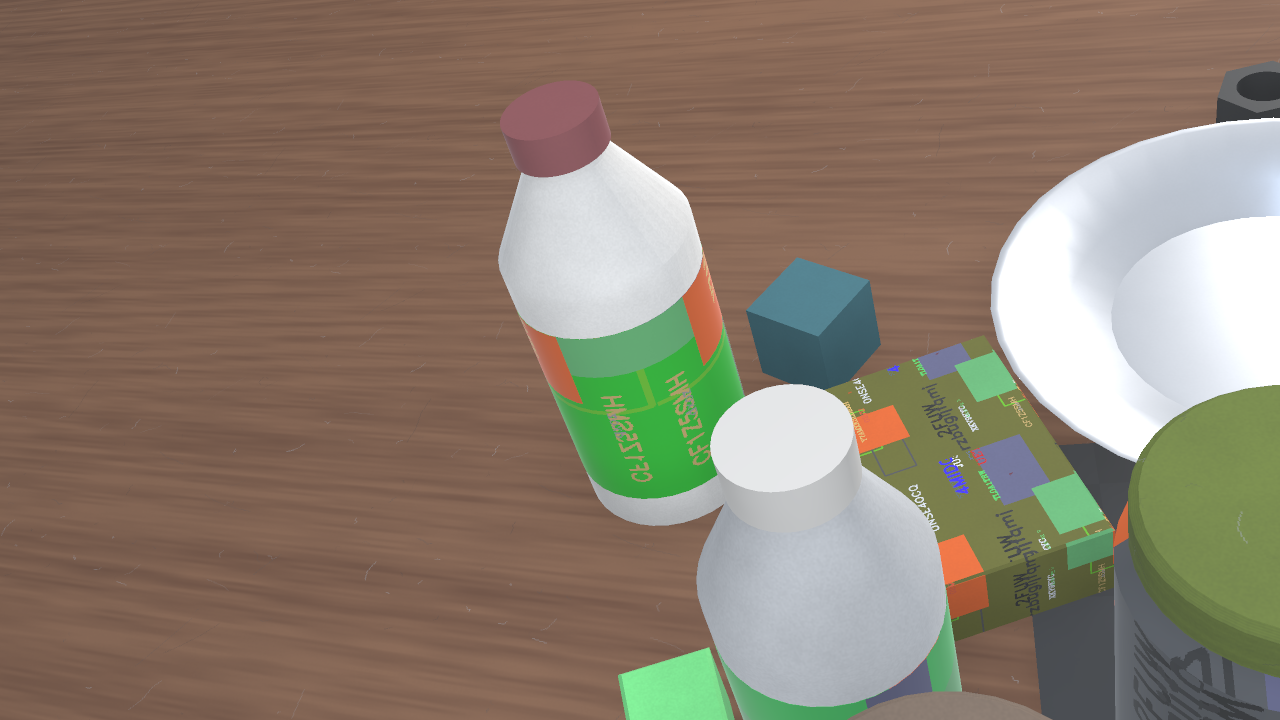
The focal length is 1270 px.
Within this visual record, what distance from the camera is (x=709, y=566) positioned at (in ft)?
0.941

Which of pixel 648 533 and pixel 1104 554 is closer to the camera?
pixel 1104 554

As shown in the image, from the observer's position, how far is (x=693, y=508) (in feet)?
1.443

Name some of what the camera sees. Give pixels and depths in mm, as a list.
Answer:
- box [983,484]: 383 mm

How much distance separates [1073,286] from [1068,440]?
0.213 feet

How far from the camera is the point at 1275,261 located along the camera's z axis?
452 millimetres

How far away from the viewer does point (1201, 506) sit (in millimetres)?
252

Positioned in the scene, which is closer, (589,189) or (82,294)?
(589,189)

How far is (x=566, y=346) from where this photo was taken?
1.281 feet

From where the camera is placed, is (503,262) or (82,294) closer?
(503,262)

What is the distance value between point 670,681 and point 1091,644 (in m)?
0.123

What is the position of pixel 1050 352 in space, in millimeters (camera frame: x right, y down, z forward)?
(141, -3, 434)

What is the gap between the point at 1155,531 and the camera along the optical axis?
25.0 cm

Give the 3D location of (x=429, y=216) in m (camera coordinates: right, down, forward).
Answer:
(-0.104, -0.071, 0.628)

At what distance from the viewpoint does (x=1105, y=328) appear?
1.470ft

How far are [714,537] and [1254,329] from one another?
247 millimetres

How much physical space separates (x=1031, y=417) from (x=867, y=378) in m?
0.056

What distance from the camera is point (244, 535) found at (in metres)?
0.496
